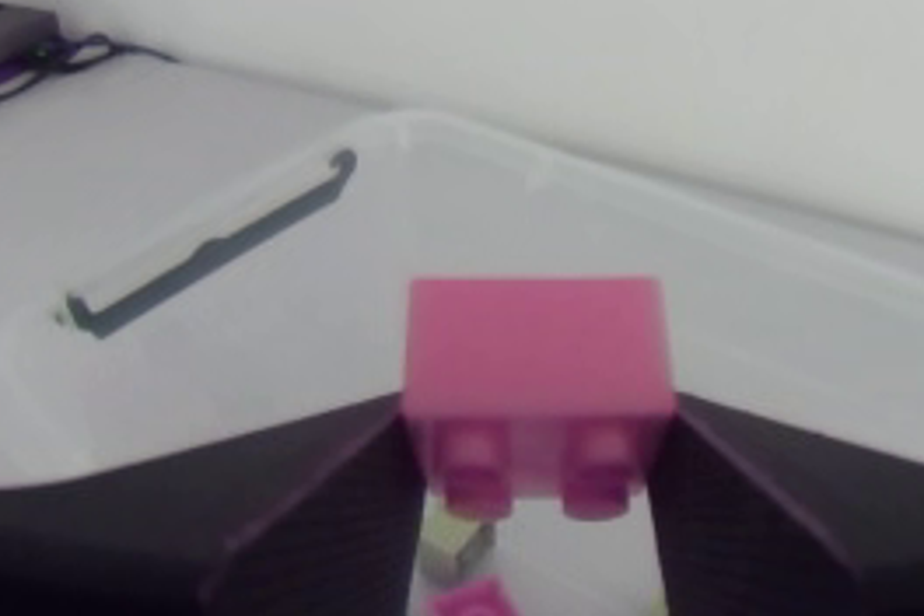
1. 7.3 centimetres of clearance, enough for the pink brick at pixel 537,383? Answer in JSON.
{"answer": true}
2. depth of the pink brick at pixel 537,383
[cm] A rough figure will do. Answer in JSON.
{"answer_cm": 10}
